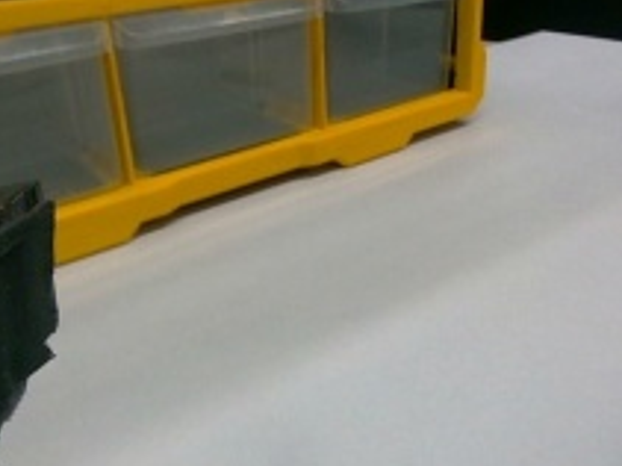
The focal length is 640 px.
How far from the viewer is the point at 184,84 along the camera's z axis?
0.317 metres

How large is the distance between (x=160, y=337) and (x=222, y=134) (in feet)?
0.441

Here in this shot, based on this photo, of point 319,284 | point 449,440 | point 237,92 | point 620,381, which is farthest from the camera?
point 237,92

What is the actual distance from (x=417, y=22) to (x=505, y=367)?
0.818 ft

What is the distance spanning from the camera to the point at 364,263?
0.943ft

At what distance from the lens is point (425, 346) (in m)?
0.236

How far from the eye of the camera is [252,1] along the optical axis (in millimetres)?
315

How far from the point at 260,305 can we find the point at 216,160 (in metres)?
0.108

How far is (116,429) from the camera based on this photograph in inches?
8.08

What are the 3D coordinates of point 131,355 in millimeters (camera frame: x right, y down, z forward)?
(-66, 45, 237)

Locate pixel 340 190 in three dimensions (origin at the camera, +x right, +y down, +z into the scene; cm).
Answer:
(1.6, -2.4, 35.9)

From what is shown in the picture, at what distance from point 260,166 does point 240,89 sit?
0.044m

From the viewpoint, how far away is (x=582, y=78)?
1.781ft

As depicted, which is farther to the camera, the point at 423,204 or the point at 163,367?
the point at 423,204

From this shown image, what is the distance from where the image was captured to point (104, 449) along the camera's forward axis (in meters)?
0.197

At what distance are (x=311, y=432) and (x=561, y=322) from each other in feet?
0.354

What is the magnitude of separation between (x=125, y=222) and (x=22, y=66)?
8.6 centimetres

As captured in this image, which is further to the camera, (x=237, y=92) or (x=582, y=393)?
(x=237, y=92)

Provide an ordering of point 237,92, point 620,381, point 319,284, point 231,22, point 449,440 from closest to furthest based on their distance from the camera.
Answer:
point 449,440
point 620,381
point 319,284
point 231,22
point 237,92

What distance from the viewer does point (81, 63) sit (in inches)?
11.03

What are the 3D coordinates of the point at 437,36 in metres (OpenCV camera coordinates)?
(0.084, -0.129, 0.413)

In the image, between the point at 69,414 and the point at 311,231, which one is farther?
the point at 311,231

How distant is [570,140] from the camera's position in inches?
16.27
